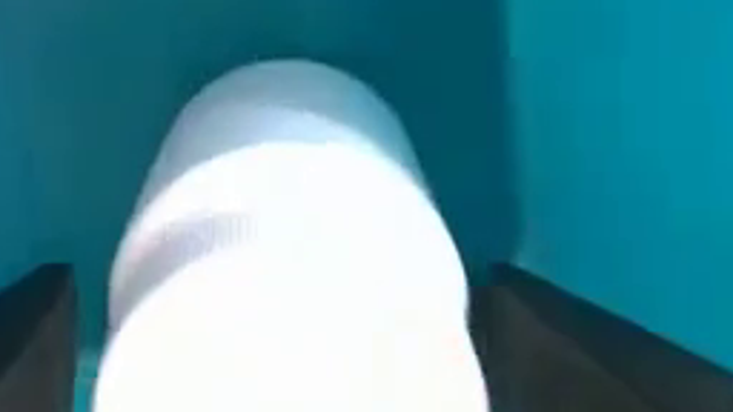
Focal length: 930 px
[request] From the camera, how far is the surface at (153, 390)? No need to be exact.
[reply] approx. 81 mm
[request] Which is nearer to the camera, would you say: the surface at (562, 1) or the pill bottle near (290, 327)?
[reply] the pill bottle near (290, 327)
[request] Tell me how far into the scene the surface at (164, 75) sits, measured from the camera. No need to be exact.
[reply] approx. 148 mm
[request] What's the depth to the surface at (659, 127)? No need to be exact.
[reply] approx. 157 mm
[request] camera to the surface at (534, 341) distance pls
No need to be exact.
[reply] approx. 95 mm
